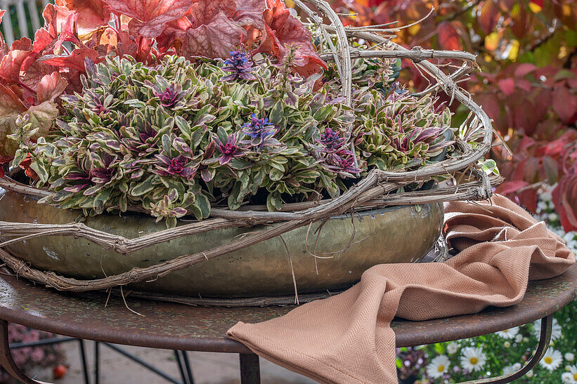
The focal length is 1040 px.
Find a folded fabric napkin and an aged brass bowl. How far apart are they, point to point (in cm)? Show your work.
Folded fabric napkin: at (413, 294), depth ≈ 95.3 cm
Aged brass bowl: at (237, 265), depth ≈ 96.8 cm
Offset in the image plane ≈ 16.3 cm
Depth offset = 96.8 - 95.3 = 1.5 cm
Straight-line distance = √(offset in the image plane² + depth offset²) = √(16.3² + 1.5²) = 16.4 cm
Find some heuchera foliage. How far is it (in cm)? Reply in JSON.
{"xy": [91, 34], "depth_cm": 110.3}
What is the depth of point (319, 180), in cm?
98.4
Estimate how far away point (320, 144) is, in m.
0.966
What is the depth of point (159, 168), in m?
0.948
